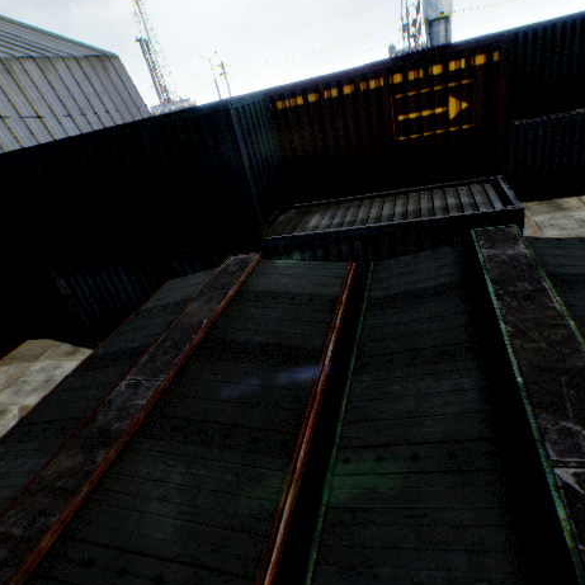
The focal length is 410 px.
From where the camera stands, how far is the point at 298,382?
3920 millimetres

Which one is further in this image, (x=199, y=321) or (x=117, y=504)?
(x=199, y=321)

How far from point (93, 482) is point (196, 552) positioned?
3.16 ft

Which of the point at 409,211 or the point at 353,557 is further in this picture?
the point at 409,211

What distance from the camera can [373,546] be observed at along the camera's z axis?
2375 mm

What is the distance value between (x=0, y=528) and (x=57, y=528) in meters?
0.45

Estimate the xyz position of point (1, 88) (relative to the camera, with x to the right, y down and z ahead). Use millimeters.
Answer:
(-19091, -13369, 27687)

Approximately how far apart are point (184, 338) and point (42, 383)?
9.94m

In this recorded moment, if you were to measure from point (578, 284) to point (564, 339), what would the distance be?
4.31ft

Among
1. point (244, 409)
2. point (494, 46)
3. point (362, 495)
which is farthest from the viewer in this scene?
point (494, 46)

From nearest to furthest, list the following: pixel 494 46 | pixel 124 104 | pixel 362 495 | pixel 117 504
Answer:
pixel 362 495 → pixel 117 504 → pixel 494 46 → pixel 124 104

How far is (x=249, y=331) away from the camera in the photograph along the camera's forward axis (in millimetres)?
4753

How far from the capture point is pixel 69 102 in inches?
1279

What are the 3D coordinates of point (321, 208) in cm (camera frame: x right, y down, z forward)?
(80, -227, 1121)

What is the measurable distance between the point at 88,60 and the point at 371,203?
35991 mm

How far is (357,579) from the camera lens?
225 centimetres

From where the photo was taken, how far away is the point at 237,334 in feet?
15.5

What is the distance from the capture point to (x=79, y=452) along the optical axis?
10.7 ft

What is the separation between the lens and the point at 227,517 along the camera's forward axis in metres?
2.78

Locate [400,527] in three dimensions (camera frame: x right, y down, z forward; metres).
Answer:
(0.66, 1.44, 2.41)

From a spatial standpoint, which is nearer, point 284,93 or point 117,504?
point 117,504

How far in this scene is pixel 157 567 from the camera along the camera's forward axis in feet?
8.27

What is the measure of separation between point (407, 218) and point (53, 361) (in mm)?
11636
